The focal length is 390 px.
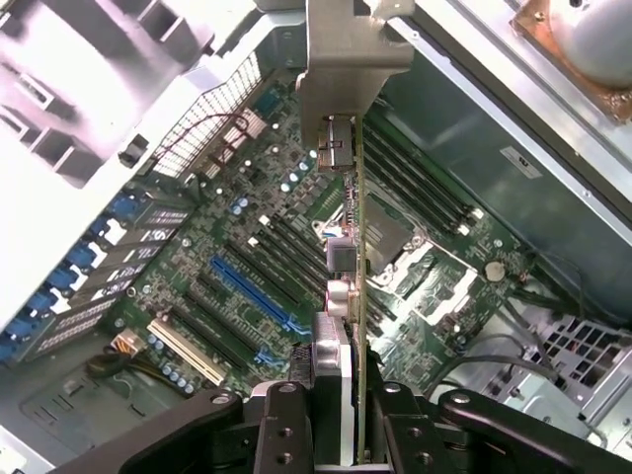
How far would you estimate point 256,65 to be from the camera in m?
0.297

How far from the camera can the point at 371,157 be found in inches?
14.52

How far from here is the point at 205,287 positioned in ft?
1.187

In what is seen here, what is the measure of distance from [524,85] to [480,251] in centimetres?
17.8

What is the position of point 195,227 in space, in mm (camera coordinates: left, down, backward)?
(114, -13, -368)

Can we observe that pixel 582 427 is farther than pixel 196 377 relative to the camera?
No

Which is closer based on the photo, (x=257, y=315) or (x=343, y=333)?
(x=343, y=333)

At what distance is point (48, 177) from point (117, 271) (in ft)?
0.523

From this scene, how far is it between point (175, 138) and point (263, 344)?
211 millimetres

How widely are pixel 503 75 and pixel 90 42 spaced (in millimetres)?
397

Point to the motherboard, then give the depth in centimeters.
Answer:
(227,227), 36.8 centimeters

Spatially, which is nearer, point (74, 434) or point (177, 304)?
point (74, 434)

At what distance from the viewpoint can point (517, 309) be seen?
1.295ft

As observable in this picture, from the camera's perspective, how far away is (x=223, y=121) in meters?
0.324

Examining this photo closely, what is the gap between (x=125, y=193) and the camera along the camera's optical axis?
0.253 meters

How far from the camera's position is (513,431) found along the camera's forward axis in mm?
87

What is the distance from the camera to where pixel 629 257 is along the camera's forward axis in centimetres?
24.4

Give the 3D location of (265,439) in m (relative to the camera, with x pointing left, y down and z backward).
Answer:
(0.010, 0.042, -0.081)

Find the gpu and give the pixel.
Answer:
[357,296]
